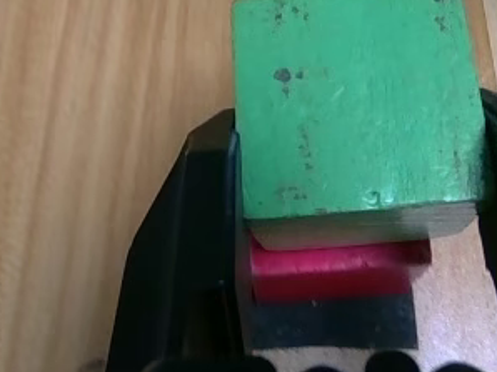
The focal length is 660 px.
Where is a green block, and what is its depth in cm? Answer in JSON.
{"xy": [359, 110], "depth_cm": 11.1}
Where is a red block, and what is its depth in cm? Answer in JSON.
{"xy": [377, 269], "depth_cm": 13.8}
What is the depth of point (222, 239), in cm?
8.8
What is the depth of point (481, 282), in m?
0.179
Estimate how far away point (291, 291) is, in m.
0.159
